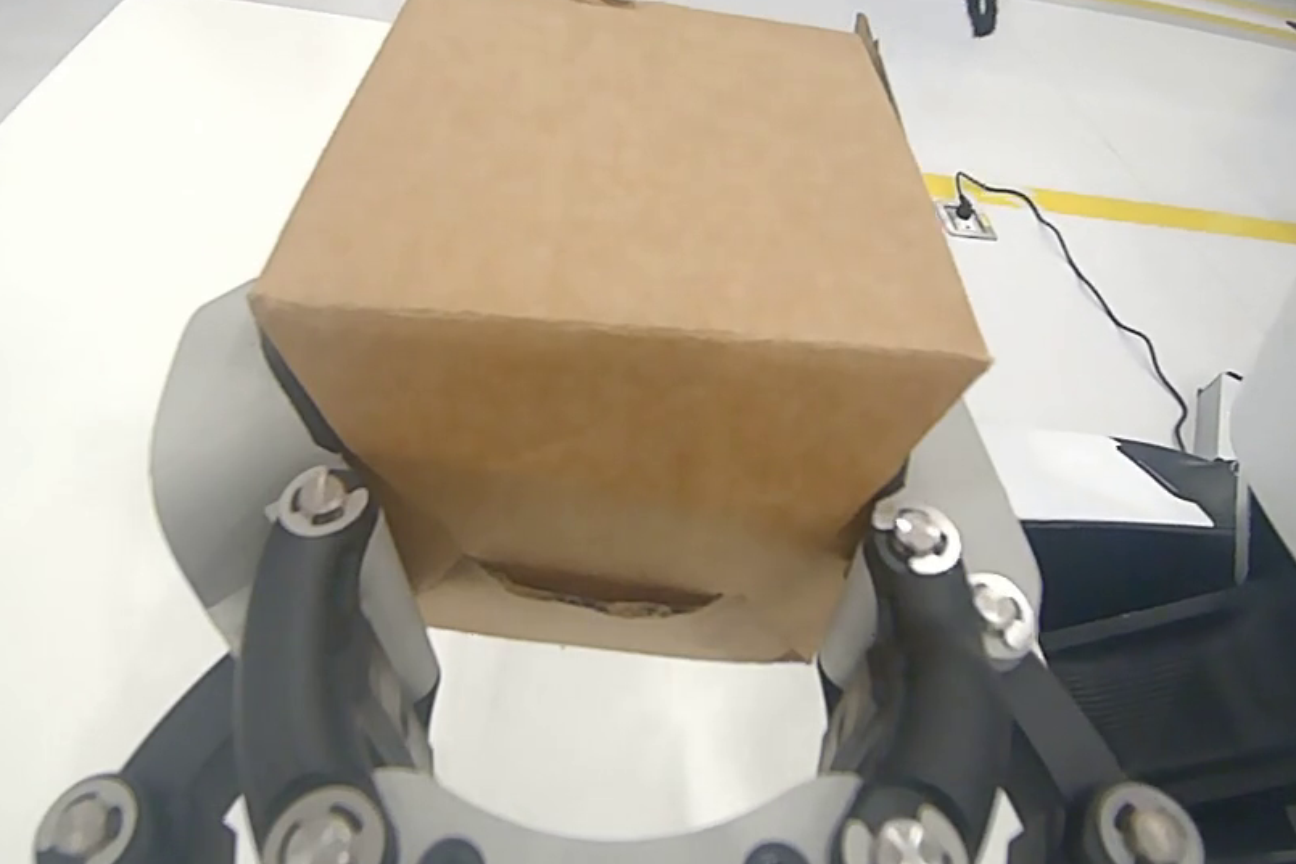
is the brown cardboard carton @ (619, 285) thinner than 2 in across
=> No
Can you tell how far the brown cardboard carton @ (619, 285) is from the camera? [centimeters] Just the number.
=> 8.2
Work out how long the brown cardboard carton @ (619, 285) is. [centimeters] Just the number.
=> 10.7
